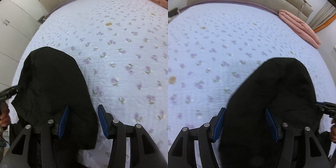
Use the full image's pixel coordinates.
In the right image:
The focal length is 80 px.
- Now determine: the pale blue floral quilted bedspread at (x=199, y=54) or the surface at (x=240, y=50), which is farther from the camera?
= surface at (x=240, y=50)
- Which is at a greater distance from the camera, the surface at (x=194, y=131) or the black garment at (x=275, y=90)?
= black garment at (x=275, y=90)
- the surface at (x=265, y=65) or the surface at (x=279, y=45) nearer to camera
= surface at (x=265, y=65)
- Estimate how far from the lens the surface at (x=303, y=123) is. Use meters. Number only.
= 0.122
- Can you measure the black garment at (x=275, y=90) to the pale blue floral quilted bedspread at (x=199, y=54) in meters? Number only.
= 0.194
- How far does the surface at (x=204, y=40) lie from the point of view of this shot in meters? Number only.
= 0.182
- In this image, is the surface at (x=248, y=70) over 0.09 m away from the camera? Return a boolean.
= true
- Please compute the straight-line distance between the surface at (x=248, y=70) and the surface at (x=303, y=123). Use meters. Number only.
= 0.169
